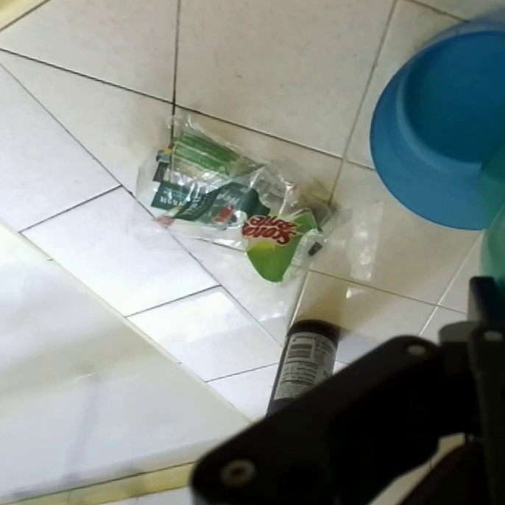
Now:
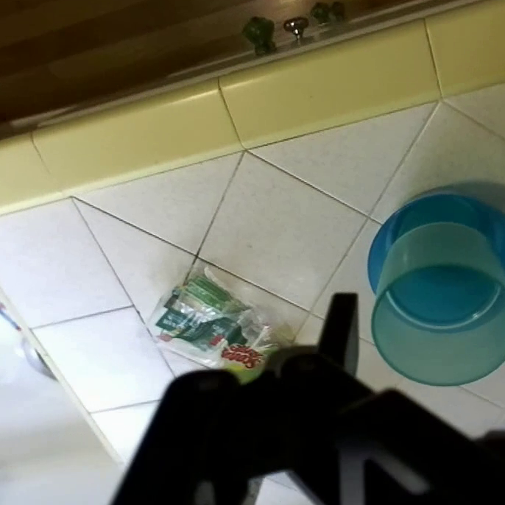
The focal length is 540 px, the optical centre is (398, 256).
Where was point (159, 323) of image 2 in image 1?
[155, 203]
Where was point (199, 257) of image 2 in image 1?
[176, 104]
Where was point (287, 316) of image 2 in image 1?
[315, 170]
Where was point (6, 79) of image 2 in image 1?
out of view
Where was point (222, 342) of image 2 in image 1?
[238, 216]
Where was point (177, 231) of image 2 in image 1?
[136, 70]
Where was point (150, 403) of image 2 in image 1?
[186, 299]
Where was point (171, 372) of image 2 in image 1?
[198, 262]
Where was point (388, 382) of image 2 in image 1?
[463, 238]
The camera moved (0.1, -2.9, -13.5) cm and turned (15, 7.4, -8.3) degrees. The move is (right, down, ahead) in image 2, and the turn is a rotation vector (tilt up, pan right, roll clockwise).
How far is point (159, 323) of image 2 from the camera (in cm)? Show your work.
Match in image 1: (155, 203)
Lens distortion: small
Without the rotation = (155, 203) rotated by (-15, -7.4, 8.3) degrees = (66, 304)
Shift in x = 66 - 159 = -93 px
Pixels from centre = 66 - 398 = -332 px
Depth = (focal length * move right - pixels from centre * move ahead) / shift = (540 * 0.1 - (-332) * (-13.5)) / (-93) = (54 - 4482) / (-93) = -4428 / (-93) = 47.6 cm
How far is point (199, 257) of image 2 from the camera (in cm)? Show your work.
Match in image 1: (176, 104)
Lens distortion: small
Without the rotation = (176, 104) rotated by (-15, -7.4, 8.3) degrees = (117, 209)
Shift in x = 117 - 199 = -82 px
Pixels from centre = 117 - 398 = -281 px
Depth = (focal length * move right - pixels from centre * move ahead) / shift = (540 * 0.1 - (-281) * (-13.5)) / (-82) = (54 - 3793.5) / (-82) = -3739.5 / (-82) = 45.6 cm
